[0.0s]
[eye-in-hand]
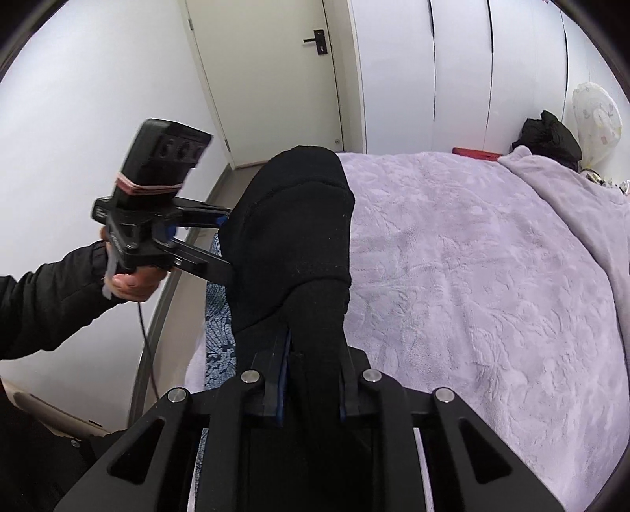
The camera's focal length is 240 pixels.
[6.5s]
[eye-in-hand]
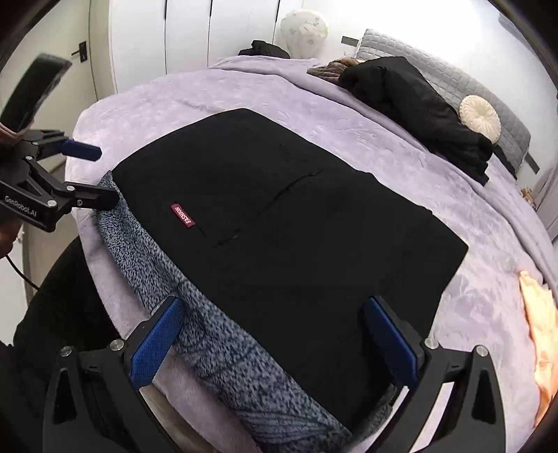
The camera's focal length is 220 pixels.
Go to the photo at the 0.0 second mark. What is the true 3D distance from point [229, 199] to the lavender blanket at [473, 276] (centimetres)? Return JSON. {"estimate_cm": 167.0}
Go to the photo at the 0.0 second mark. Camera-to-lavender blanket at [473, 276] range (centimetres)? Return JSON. {"estimate_cm": 19.4}
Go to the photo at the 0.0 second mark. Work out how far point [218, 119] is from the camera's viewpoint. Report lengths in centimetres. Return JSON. {"estimate_cm": 149.7}
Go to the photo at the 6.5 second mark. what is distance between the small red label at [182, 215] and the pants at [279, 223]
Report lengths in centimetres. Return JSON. {"estimate_cm": 6.0}
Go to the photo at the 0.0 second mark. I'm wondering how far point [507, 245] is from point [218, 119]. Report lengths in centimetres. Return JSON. {"estimate_cm": 193.7}
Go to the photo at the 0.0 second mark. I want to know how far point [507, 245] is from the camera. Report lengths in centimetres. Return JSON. {"estimate_cm": 20.2}
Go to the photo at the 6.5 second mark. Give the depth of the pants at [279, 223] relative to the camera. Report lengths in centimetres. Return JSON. {"estimate_cm": 12.2}
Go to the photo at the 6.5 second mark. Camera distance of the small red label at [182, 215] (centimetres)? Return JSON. {"estimate_cm": 12.5}
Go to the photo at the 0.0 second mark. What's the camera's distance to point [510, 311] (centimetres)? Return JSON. {"estimate_cm": 16.1}
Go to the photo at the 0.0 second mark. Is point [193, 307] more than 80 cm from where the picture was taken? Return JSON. {"estimate": true}
